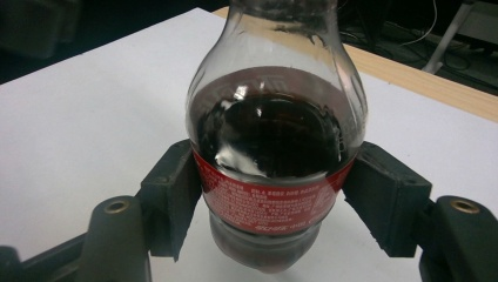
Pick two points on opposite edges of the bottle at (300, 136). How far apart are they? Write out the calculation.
Physical size ≈ 5.2 cm
Edge pixels: (189, 136), (363, 136)
Size in pixels = 363 − 189 = 174 px
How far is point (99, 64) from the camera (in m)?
0.397
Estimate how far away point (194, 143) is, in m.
0.077
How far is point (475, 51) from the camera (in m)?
1.405
